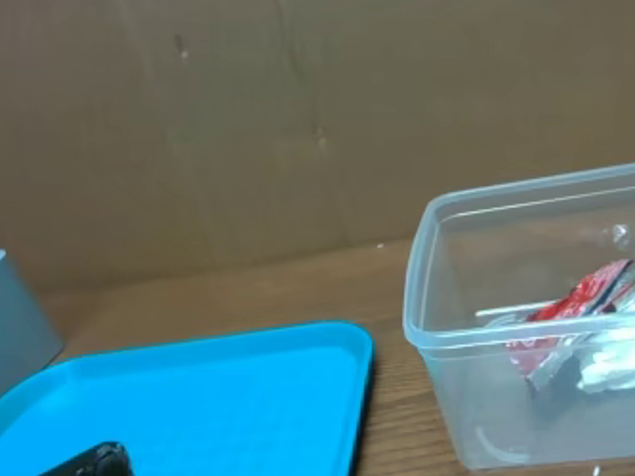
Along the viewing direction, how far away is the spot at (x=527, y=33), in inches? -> 20.5 inches
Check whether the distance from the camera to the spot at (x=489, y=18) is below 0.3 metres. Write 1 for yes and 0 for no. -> 0
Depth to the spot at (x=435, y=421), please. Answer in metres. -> 0.370 metres
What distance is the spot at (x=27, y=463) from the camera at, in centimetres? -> 45.4 centimetres
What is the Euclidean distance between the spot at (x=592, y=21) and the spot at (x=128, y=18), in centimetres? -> 41.3 centimetres
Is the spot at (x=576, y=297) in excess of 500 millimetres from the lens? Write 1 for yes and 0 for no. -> 0
